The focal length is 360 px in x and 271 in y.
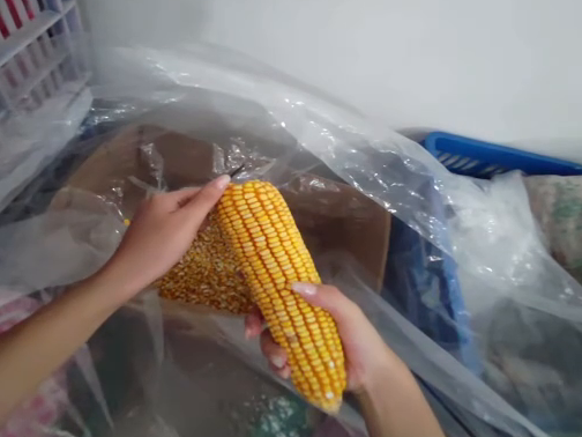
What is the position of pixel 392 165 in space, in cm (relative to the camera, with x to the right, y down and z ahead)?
(10.7, -7.6, 38.4)

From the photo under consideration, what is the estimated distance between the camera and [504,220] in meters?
0.508

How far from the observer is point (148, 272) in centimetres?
25.4

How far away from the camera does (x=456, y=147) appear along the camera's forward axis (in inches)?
23.51

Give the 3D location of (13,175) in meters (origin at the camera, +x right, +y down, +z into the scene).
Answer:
(-0.206, -0.041, 0.254)

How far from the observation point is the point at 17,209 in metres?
0.431

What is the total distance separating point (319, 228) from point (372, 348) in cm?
52.1

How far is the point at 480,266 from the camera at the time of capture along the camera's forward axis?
0.467 m

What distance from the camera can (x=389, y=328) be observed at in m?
0.414

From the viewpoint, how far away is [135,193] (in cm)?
45.1

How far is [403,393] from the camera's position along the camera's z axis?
0.308 m

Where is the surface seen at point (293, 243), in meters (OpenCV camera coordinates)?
(0.001, 0.022, 0.289)

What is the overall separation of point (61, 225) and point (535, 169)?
27.60 inches

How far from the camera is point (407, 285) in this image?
1.585 ft

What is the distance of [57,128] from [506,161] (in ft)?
2.188
